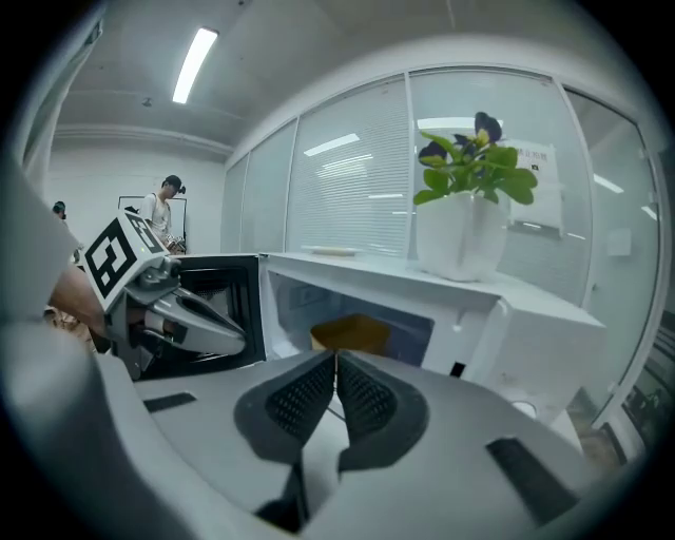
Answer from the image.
**How far back from the lens is point column 430, row 219?
[A] 3 cm [B] 2 cm [C] 13 cm [D] 6 cm**
C

**I'm trying to tell which is farther from the camera, point column 299, row 169 or point column 407, row 289.
[A] point column 407, row 289 [B] point column 299, row 169**
B

**For this image, determine the depth of point column 268, row 330.
[A] 15 cm [B] 7 cm [C] 31 cm**
C

**How far from the camera would you say point column 282, row 209 is?
[A] 142 cm [B] 66 cm**
A

**How far into the scene is point column 304, row 149, counting from the camera?
[A] 121 cm [B] 265 cm**
A

**How far does point column 312, row 128 lie from the point of view of this shot?
[A] 69 cm [B] 113 cm**
B

**Length of the straight line joining point column 299, row 169 and point column 282, row 209?
[A] 40 cm [B] 25 cm**
A

